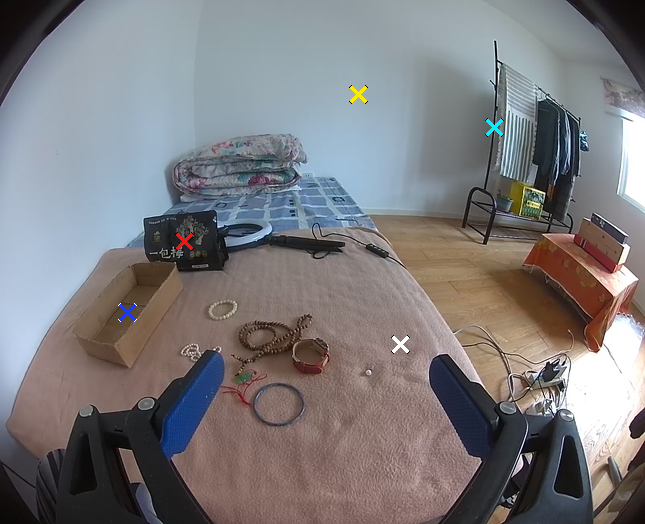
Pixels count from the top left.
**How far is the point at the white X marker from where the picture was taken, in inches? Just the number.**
15.8

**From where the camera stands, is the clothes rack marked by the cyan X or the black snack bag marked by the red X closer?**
black snack bag

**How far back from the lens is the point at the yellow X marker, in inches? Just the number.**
54.7

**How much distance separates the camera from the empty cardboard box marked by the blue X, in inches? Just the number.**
16.8

